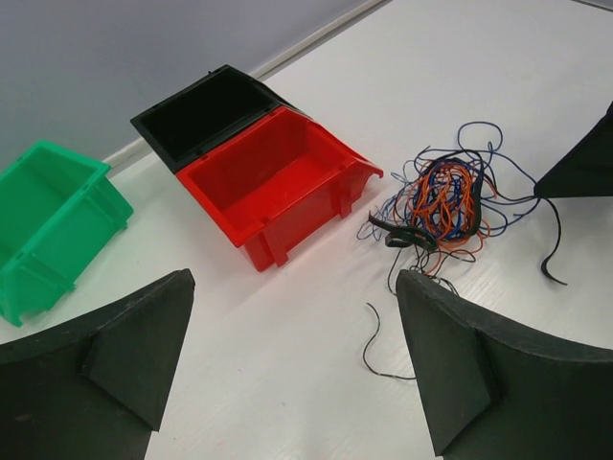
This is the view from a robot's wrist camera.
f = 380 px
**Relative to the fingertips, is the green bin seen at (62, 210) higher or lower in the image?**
higher

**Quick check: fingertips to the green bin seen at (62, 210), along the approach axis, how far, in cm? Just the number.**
17

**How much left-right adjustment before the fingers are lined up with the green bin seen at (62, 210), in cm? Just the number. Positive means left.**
24

